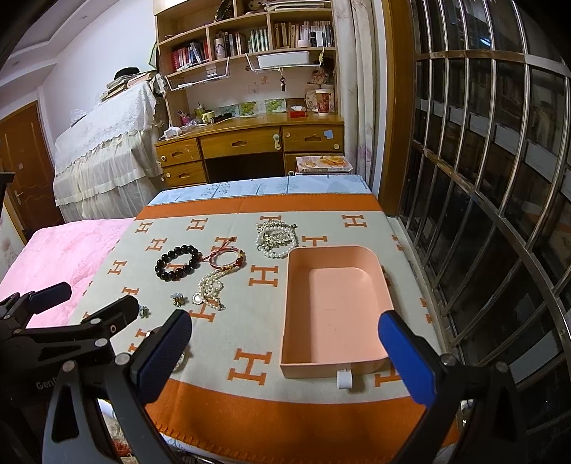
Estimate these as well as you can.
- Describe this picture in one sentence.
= A gripper reaches over a table with an orange-bordered cloth, on which lie some beaded jewelry and a pinkish tray, with a wooden desk and bookshelves behind it.
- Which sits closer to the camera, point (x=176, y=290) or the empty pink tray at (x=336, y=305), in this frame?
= empty pink tray at (x=336, y=305)
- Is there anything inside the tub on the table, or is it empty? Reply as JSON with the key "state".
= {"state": "empty"}
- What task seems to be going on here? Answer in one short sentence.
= The gripper seems to be about to pick up jewelry from the table, perhaps to put it in the tray.
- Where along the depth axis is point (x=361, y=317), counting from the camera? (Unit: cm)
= 26.9
